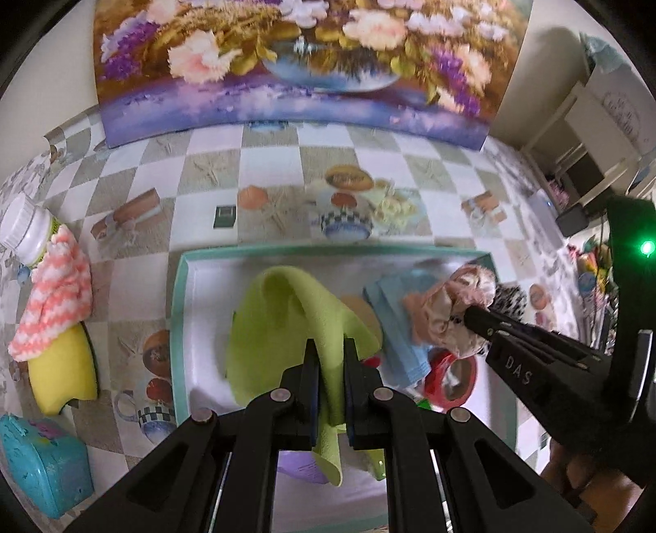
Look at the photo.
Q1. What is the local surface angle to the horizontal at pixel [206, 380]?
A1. approximately 0°

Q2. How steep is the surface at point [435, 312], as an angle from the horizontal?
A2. approximately 30°

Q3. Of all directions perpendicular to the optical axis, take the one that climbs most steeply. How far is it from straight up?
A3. approximately 66°

